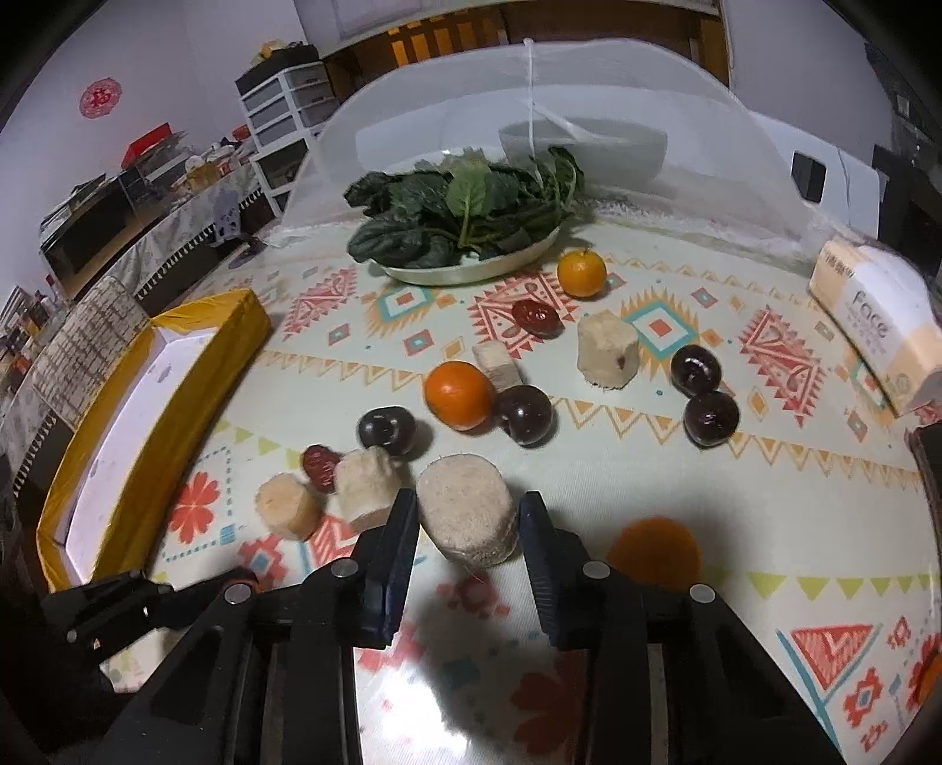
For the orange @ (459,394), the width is 33mm.
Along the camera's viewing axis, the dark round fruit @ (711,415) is 135mm out.
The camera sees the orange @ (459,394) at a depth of 161mm.
